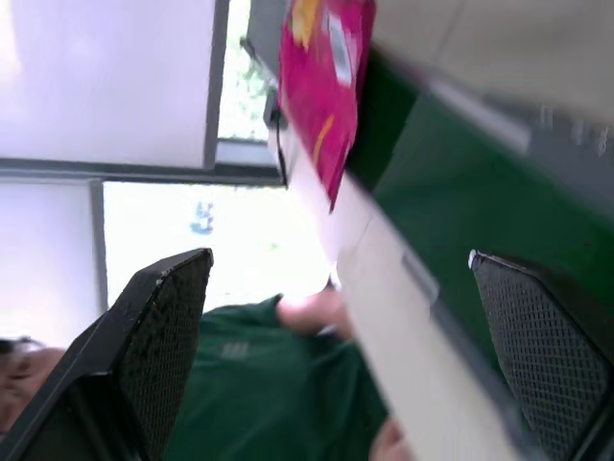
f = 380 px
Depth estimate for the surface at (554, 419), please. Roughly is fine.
7 cm
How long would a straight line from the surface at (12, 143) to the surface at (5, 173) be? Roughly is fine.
8 cm
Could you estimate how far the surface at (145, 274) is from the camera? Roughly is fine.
8 cm
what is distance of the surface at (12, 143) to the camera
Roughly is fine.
86 cm
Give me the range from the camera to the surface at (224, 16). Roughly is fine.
80 cm
